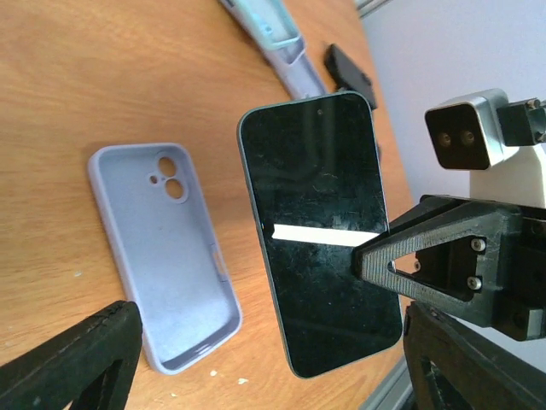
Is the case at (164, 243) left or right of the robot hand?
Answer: left
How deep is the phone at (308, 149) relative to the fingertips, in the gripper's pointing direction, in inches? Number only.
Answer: 3.6
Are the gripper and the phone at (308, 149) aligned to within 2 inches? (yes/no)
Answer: yes
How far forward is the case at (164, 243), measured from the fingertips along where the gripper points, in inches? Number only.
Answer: 4.9
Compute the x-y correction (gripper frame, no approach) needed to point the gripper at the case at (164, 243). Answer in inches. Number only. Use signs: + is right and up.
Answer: [-3.0, -2.2]
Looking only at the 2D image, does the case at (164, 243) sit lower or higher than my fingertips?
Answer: higher
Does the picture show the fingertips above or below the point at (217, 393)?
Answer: above
